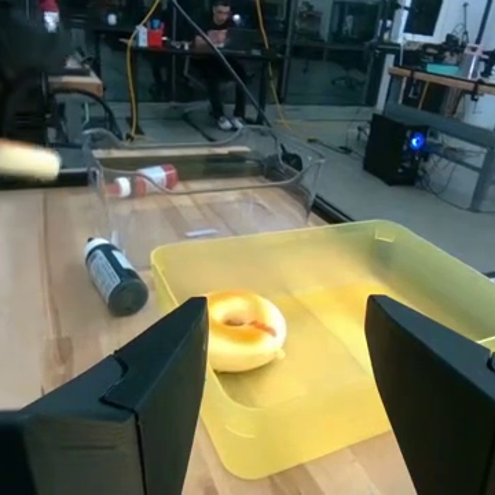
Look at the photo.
the small dark bottle, width
Give it in m. Digits only.
=> 0.036
What's the range from the camera to the donut at 246,321 (m)? Digits only.
=> 0.357
